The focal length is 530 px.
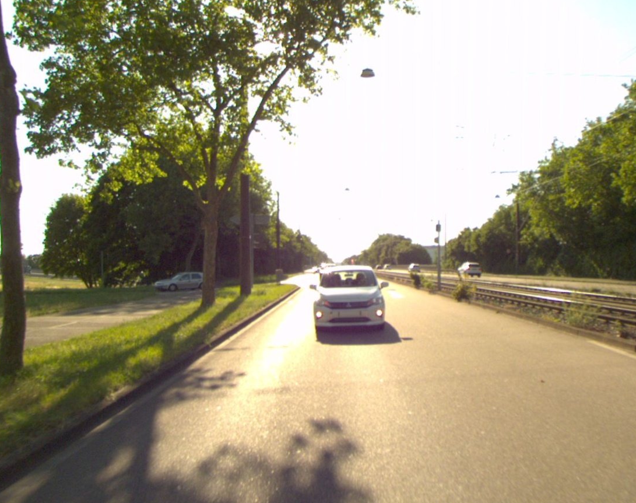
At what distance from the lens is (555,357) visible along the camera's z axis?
8.61 meters

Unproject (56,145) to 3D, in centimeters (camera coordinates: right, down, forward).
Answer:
(-904, -363, 1892)

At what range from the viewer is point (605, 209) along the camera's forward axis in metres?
47.0

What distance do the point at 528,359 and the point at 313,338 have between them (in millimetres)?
5004

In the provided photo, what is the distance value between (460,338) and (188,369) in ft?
18.6

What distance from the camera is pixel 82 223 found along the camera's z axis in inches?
2444

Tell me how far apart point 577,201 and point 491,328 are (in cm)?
4302

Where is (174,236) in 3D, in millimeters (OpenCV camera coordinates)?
(-13479, -1380, 50872)

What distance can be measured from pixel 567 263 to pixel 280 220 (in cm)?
3731

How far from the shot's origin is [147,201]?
5558 cm

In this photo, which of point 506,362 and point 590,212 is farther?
point 590,212

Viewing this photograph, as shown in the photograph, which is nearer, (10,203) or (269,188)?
(10,203)

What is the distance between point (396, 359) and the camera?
895 centimetres

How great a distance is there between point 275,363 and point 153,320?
7.92 meters

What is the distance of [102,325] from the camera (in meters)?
15.5

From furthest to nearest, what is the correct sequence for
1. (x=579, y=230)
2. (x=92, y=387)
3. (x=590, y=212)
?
(x=590, y=212) → (x=579, y=230) → (x=92, y=387)

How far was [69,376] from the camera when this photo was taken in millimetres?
7237

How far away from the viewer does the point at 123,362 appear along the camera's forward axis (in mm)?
8242

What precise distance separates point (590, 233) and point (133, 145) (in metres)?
48.3

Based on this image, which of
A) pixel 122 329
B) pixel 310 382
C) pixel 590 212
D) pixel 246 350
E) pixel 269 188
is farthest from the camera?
pixel 269 188

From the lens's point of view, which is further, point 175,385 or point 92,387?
point 175,385

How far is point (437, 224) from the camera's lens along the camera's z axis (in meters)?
26.5

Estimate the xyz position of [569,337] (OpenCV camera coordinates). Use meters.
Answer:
(4.99, 1.71, 10.27)
